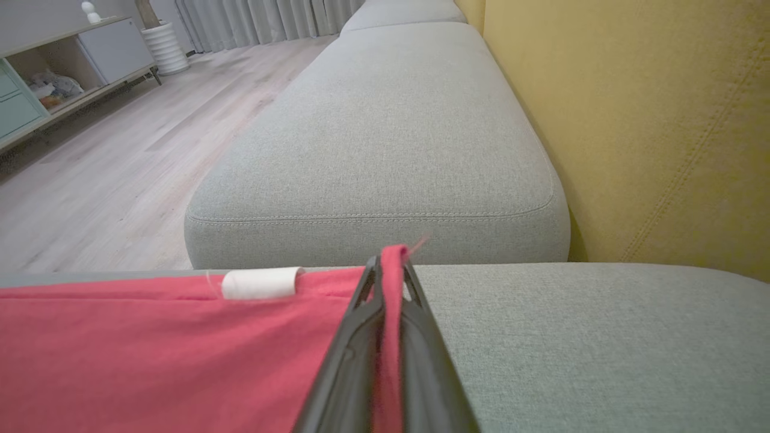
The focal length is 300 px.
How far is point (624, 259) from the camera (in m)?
0.36
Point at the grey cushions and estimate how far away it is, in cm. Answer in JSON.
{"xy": [391, 138], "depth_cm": 43.4}
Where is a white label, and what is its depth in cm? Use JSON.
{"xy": [260, 282], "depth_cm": 18.6}
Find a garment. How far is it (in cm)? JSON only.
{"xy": [150, 355], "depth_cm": 16.4}
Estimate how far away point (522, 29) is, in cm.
64.1
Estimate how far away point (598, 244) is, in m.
0.39
